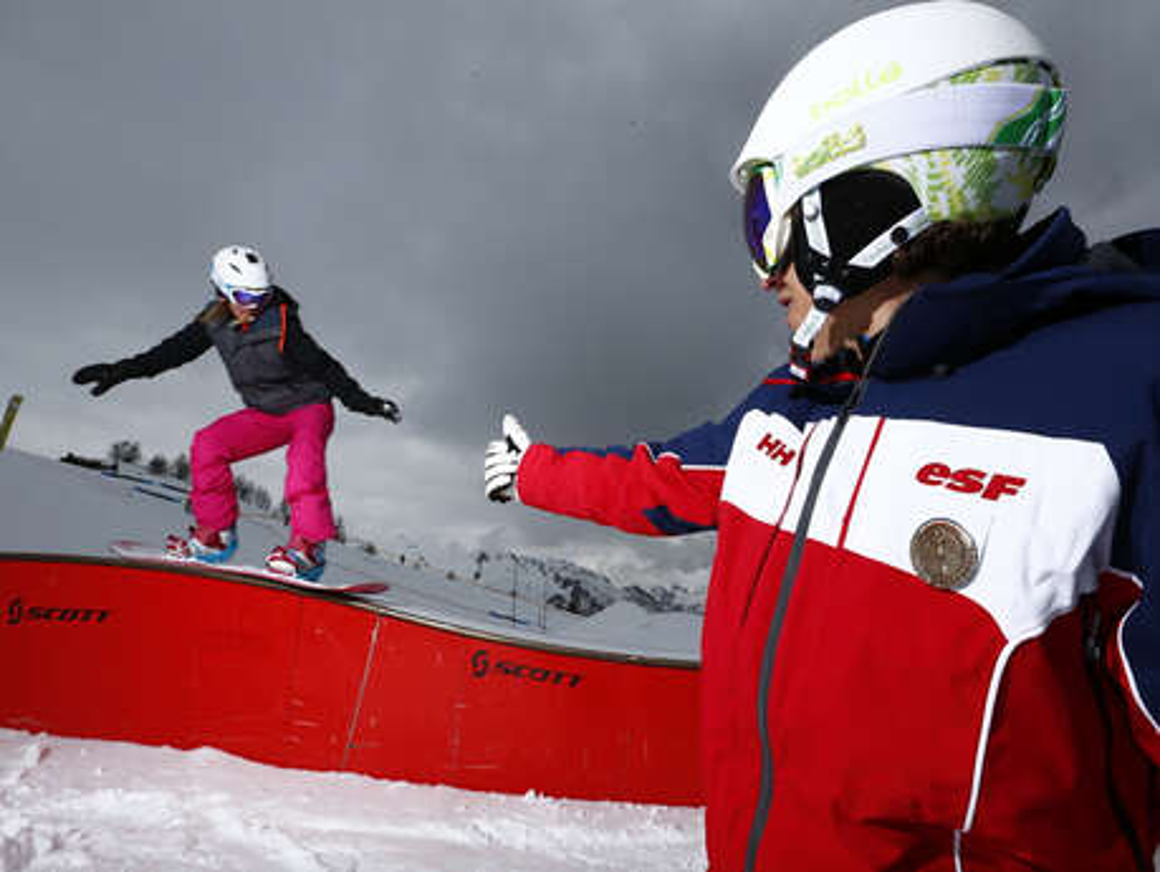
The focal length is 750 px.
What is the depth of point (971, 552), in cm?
103.5
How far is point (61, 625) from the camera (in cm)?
264.5
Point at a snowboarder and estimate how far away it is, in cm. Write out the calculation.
Pixel: (266, 415)
Edge pixels: (228, 246), (284, 572)
Apparent size = sqrt((284 - 228)^2 + (572 - 246)^2) = 331 px
Real size ≈ 132.4 cm
Depth = focal length * real size / apparent size = 750 * 132.4 / 331 = 300.0 cm
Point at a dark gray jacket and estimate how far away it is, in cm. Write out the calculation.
Pixel: (259, 357)
Edge pixels: (117, 362), (377, 403)
Apparent size = sqrt((377 - 117)^2 + (403 - 362)^2) = 263 px
Real size ≈ 105.6 cm
Depth = focal length * real size / apparent size = 750 * 105.6 / 263 = 301.1 cm
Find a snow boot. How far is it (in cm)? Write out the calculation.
Pixel: (203, 544)
Edge pixels: (165, 547), (236, 544)
Apparent size = sqrt((236 - 165)^2 + (547 - 544)^2) = 71 px
Real size ≈ 28.4 cm
Depth = focal length * real size / apparent size = 750 * 28.4 / 71 = 300.0 cm
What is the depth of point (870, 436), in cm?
113.0
